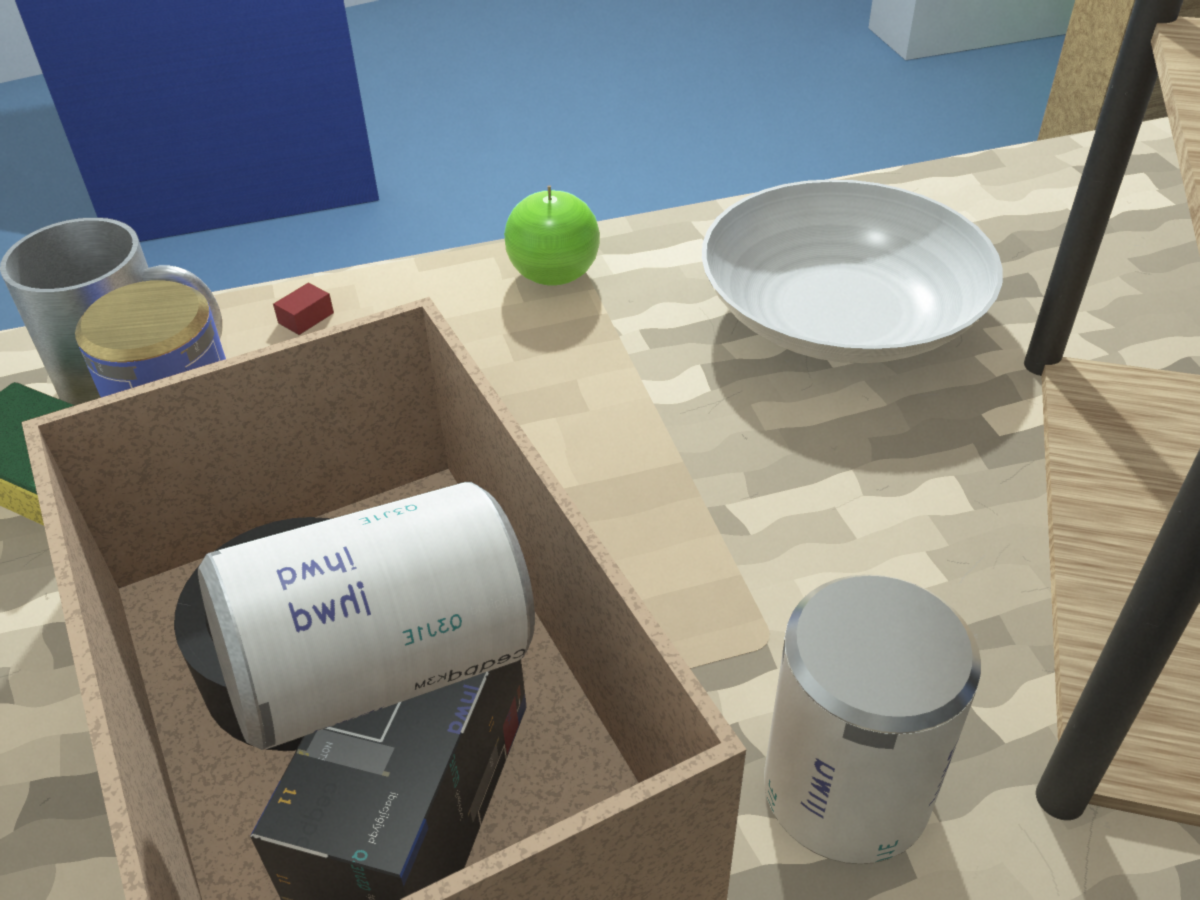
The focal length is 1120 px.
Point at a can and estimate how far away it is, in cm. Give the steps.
Position in the image: (867, 715)
Edge pixels: (777, 689), (954, 749)
Span in the image = √((954 - 777)² + (749 - 689)²) = 187 px
Physical span ≈ 7.0 cm
Distance = focal length · physical span / span in the image = 1120 · 7.0 / 187 = 41.9 cm
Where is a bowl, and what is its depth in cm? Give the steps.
Position in the image: (851, 269)
Edge pixels: (704, 265), (1001, 277)
Span in the image = √((1001 - 704)² + (277 - 265)²) = 297 px
Physical span ≈ 18.9 cm
Distance = focal length · physical span / span in the image = 1120 · 18.9 / 297 = 71.3 cm
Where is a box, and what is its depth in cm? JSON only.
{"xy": [391, 793], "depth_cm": 42.2}
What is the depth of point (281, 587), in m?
0.39
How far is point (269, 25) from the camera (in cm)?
200.1
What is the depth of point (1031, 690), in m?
0.54
